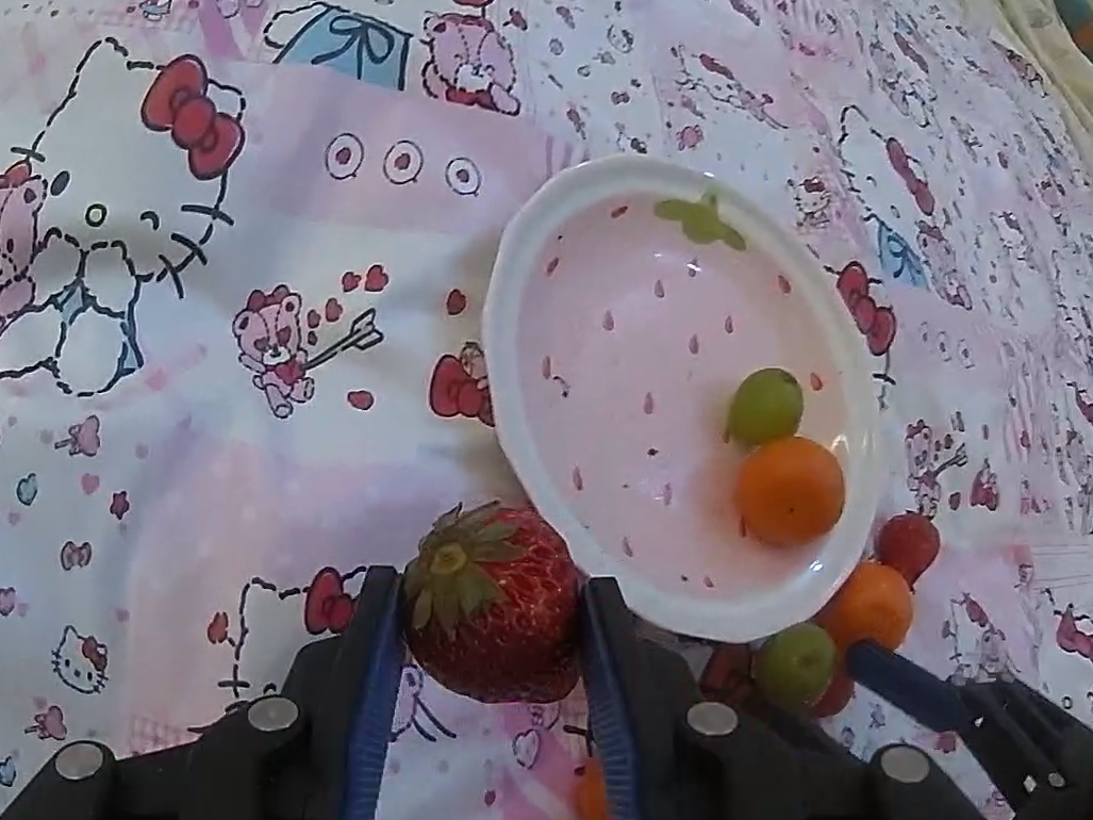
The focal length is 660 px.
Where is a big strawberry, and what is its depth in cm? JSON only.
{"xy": [493, 615], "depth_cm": 10.4}
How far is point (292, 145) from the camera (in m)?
0.208
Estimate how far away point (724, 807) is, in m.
0.058
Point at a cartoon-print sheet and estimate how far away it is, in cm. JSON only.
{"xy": [60, 405], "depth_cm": 15.4}
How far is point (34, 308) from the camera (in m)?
0.174
